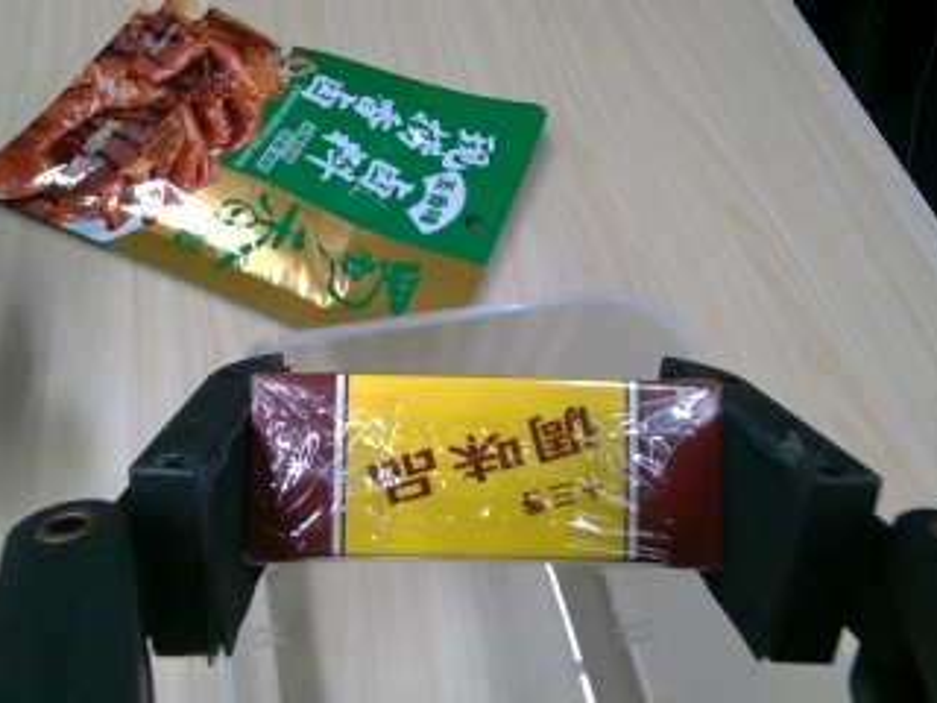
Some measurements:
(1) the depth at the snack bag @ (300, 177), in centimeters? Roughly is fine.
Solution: 30 centimeters
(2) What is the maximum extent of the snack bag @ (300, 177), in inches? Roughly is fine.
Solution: 9 inches
